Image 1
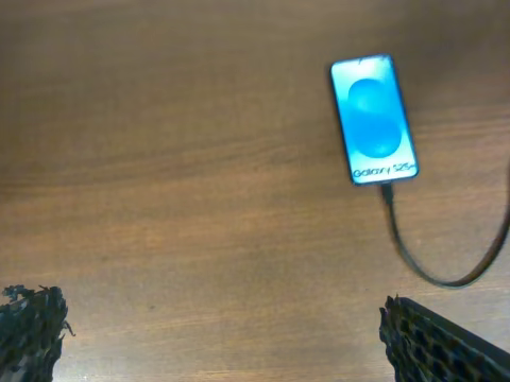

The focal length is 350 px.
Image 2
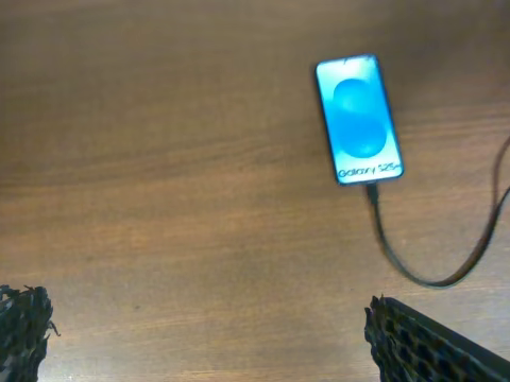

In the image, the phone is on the right.
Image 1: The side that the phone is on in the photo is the right.
